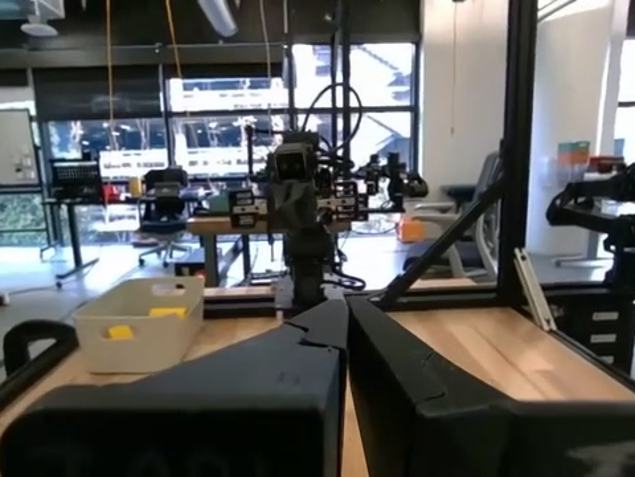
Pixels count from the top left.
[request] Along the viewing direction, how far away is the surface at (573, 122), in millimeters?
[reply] 3877 millimeters
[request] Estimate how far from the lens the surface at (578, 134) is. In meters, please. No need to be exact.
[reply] 3.86 meters
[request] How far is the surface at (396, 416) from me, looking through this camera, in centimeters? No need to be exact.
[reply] 6 centimeters
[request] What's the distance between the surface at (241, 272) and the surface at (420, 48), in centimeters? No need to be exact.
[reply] 299 centimeters
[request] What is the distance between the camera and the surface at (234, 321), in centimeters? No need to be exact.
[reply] 74 centimeters
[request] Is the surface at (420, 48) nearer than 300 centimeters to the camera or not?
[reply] no
